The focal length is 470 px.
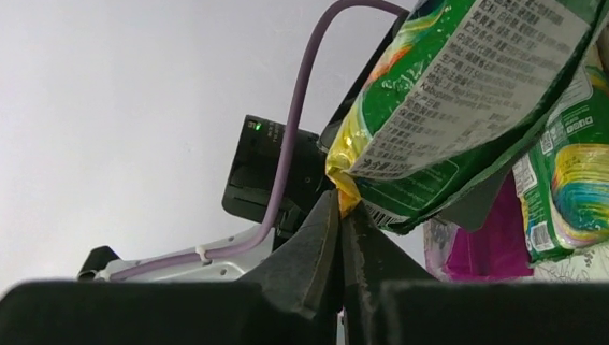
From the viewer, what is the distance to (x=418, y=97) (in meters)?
0.11

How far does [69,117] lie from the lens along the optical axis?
0.79m

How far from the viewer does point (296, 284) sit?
7.8cm

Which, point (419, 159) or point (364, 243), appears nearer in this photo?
point (364, 243)

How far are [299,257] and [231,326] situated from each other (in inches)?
2.33

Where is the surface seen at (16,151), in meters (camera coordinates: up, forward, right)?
(0.037, 0.811, -0.477)

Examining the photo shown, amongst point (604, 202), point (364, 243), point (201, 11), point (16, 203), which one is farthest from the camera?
point (16, 203)

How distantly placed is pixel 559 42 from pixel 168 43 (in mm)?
713

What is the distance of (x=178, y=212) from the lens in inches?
31.52

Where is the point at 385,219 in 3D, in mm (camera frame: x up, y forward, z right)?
(-15, 149, 26)

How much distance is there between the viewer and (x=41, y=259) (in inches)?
33.33

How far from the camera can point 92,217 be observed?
0.82 metres

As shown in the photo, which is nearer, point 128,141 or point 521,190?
point 521,190

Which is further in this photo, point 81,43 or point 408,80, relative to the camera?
point 81,43

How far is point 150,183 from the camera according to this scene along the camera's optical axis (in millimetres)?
796

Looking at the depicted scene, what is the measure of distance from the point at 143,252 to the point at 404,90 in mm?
785

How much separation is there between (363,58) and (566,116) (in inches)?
19.61

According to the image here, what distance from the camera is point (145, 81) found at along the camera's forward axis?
761 millimetres

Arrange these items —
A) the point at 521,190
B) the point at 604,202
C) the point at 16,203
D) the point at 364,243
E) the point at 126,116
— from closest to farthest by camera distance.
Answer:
1. the point at 364,243
2. the point at 604,202
3. the point at 521,190
4. the point at 126,116
5. the point at 16,203

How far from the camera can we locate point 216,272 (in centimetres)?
38.0

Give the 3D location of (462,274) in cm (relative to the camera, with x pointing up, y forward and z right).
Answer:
(-8.2, 36.9, 12.7)

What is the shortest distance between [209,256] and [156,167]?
43.5 cm

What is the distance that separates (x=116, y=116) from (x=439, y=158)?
0.74m
